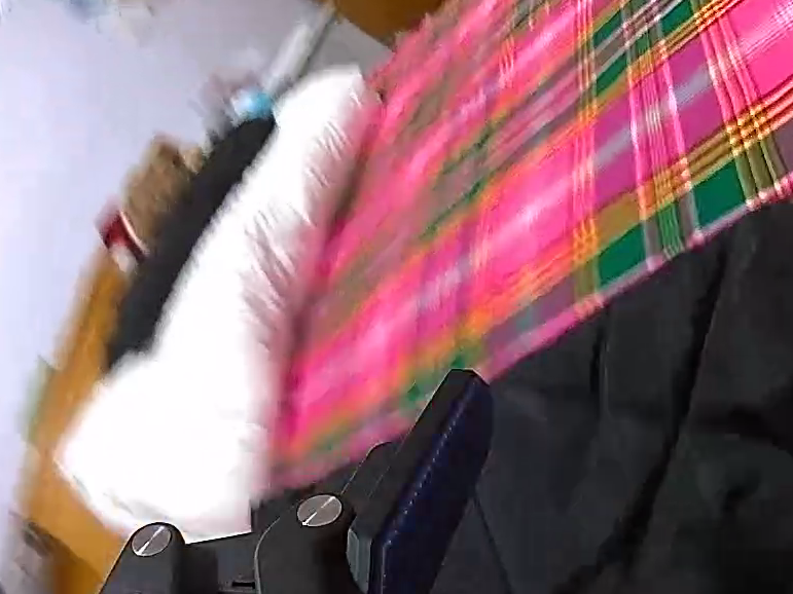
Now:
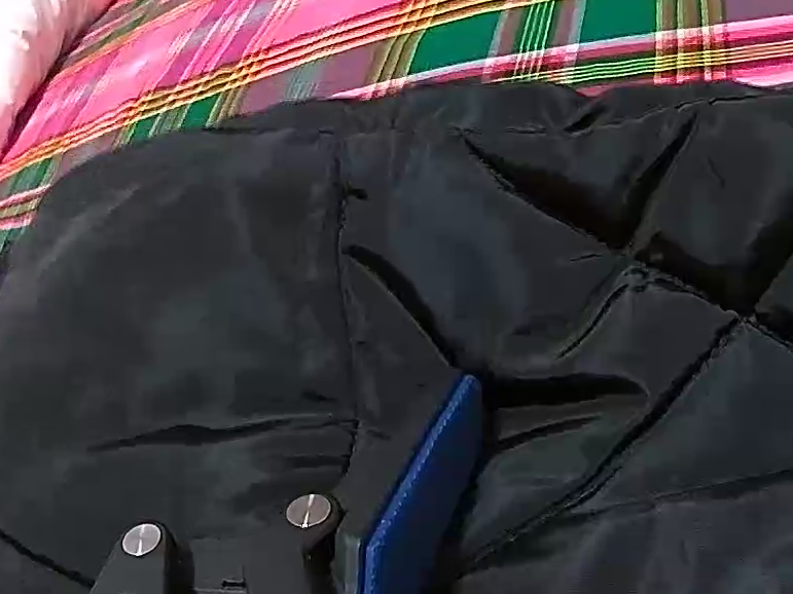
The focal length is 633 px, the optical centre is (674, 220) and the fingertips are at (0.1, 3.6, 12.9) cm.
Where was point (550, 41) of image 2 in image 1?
[682, 234]
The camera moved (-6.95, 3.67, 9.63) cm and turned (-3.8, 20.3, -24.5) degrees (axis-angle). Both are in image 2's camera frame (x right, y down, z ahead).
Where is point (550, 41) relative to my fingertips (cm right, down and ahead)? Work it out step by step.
In image 1: (682, 234)
Lens distortion: too large to triangulate
Estimated depth ~ 26.9 cm
Right of the camera ~ -5.5 cm
Down from the camera ~ -7.9 cm
From the fingertips = (right, down, depth) - fingertips = (-5.5, -7.9, 26.9) - (0.1, 3.6, 12.9) = (-5.6, -11.5, 14.0) cm
If I closed now, would that point be between the fingertips? no
